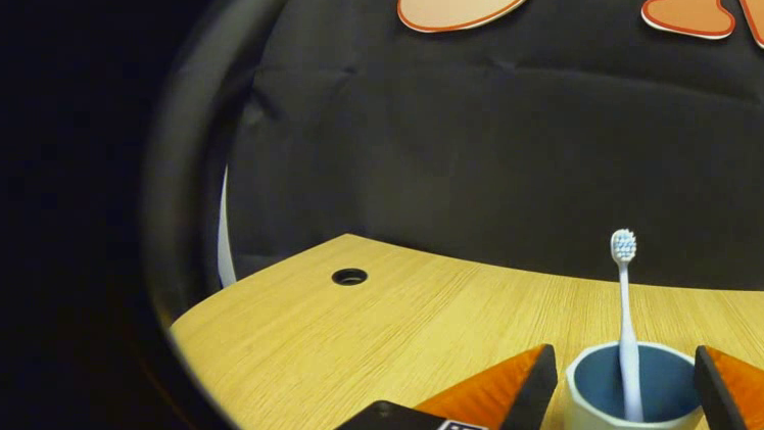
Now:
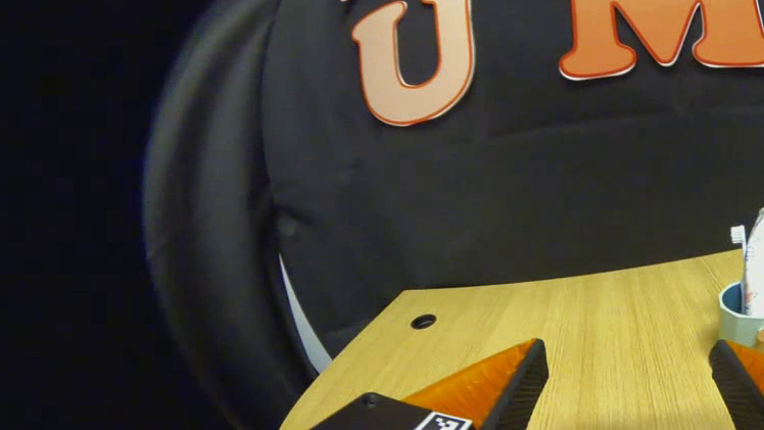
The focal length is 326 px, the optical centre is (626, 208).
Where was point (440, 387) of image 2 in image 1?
on the gripper
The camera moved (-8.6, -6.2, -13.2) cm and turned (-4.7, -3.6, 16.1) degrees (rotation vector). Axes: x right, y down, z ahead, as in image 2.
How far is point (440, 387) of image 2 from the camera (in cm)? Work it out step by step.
In image 1: it moves with the camera, so can't triangulate
Depth by eye ≈ 8.4 cm
